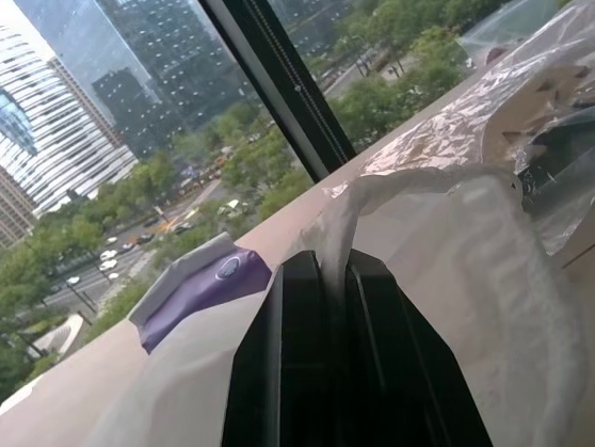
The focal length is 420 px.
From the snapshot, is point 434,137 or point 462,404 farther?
point 434,137

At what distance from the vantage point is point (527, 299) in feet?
0.36

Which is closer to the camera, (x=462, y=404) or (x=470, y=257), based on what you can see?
(x=462, y=404)

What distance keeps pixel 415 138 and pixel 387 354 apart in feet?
1.25

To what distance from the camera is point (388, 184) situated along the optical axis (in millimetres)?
105

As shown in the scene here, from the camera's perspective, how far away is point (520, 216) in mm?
118

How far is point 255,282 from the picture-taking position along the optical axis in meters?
0.35

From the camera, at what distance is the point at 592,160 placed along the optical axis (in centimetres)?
27.9

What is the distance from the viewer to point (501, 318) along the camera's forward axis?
0.12m

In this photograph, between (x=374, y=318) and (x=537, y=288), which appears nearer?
(x=374, y=318)

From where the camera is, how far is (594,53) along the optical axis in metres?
0.33

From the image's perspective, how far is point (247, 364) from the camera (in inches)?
2.59

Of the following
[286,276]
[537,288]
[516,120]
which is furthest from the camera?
[516,120]

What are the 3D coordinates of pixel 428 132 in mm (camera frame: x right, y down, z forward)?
(122, -85, 398)

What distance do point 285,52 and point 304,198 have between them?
737mm

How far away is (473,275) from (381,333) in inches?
2.61

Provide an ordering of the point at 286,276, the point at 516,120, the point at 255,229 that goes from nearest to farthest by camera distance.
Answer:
the point at 286,276 → the point at 516,120 → the point at 255,229

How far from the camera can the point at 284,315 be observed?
0.229 ft

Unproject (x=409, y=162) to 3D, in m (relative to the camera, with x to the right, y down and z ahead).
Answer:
(0.102, -0.055, 0.385)

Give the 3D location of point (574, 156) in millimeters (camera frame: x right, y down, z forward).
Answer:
(187, -46, 287)

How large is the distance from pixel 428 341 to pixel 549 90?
1.099ft

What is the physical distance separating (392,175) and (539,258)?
0.05m
